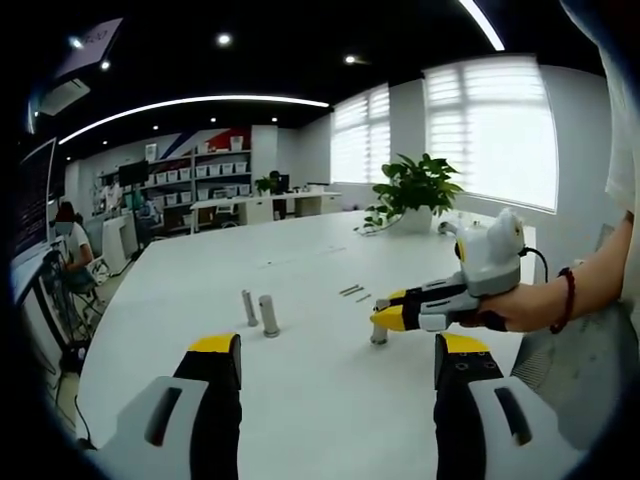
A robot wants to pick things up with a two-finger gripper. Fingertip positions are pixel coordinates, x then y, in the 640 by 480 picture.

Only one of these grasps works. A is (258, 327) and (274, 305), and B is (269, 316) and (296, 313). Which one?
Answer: A

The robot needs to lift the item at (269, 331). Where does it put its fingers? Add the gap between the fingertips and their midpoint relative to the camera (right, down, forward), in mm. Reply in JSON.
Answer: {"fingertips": [[254, 317], [281, 314]], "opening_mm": 41, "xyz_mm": [-97, 106, 285]}

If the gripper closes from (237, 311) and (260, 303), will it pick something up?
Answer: Yes

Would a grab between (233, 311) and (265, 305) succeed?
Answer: Yes

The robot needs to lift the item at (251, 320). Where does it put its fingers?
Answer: [[235, 305], [263, 309]]

